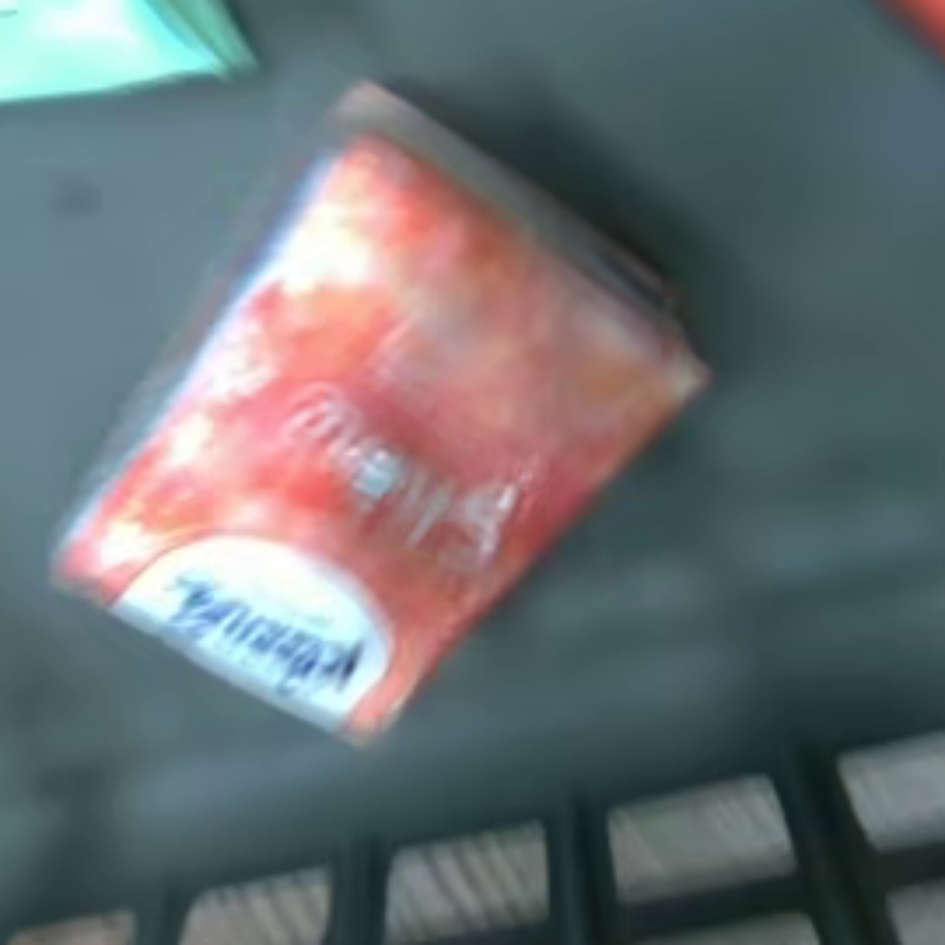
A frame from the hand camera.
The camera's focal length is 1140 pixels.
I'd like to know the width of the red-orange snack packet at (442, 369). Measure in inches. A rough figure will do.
2

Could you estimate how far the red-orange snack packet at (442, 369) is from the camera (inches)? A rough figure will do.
5

